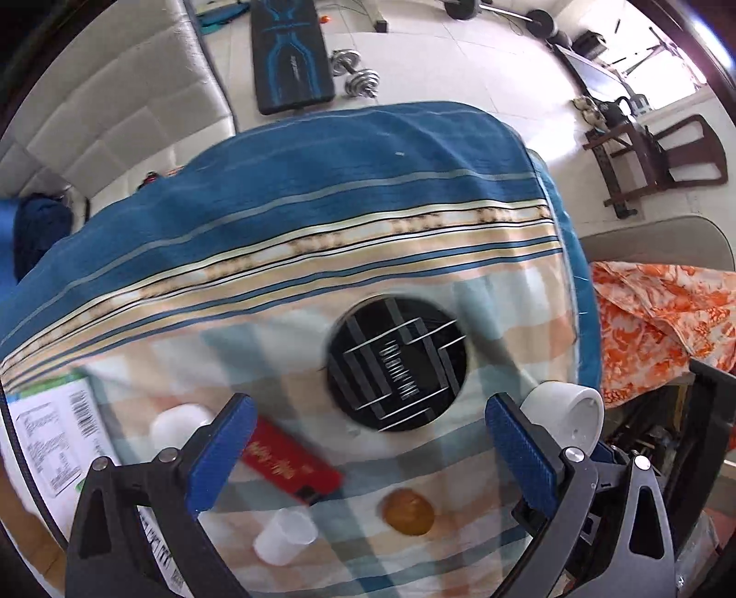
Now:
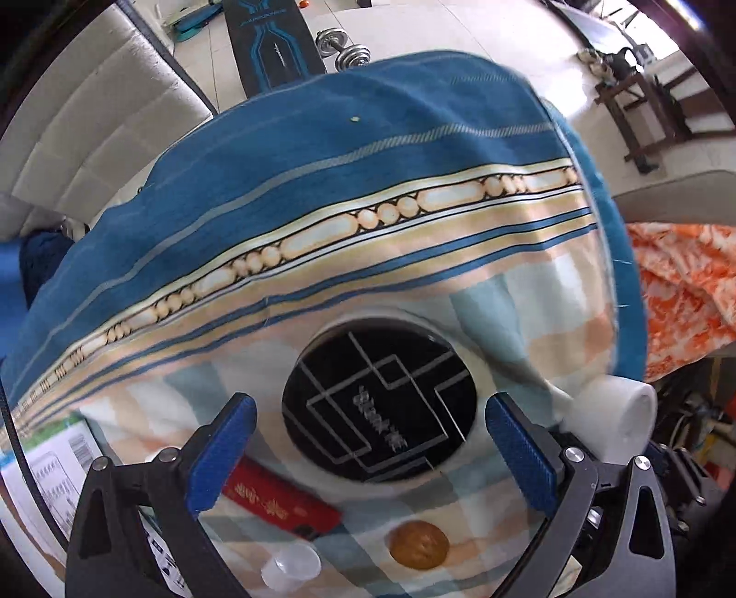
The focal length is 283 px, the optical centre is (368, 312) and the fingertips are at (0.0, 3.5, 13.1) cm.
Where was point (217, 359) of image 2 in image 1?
[260, 321]
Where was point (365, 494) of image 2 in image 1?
[367, 455]
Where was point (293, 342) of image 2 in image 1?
[329, 311]
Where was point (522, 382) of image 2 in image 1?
[498, 364]
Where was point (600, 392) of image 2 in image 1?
[556, 387]
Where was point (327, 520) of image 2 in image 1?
[327, 483]
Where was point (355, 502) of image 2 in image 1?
[356, 463]
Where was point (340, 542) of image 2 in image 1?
[335, 509]
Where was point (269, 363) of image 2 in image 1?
[304, 327]
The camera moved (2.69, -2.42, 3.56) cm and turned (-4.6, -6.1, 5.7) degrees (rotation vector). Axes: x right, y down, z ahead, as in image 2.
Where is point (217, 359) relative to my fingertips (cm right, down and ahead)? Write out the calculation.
In image 1: (260, 321)
Lens distortion: too large to triangulate
Estimated depth: about 11.5 cm
Right of the camera: about -6.9 cm
Down from the camera: about 2.2 cm
From the fingertips = (right, down, depth) - fingertips = (-6.9, 2.2, 11.5) - (0.0, 3.5, 13.1) = (-6.9, -1.3, -1.6) cm
Between the fingers? no
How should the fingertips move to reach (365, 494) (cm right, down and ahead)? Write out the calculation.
In image 1: (367, 455)
Lens distortion: too large to triangulate
Estimated depth: about 13.2 cm
Right of the camera: about -0.2 cm
Down from the camera: about 10.0 cm
From the fingertips = (right, down, depth) - fingertips = (-0.2, 10.0, 13.2) - (0.0, 3.5, 13.1) = (-0.2, 6.5, 0.1) cm
Between the fingers? no
